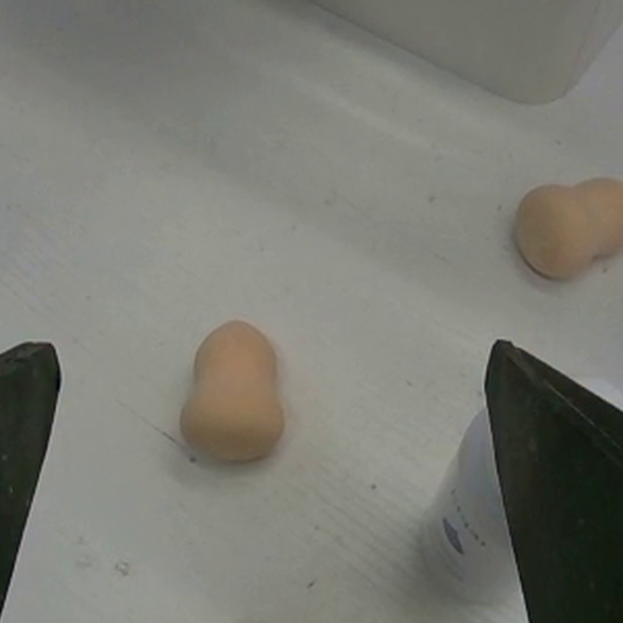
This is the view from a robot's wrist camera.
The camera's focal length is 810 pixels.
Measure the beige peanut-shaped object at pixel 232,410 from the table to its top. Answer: 3.5 cm
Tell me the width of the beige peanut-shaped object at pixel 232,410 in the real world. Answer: 3.3 cm
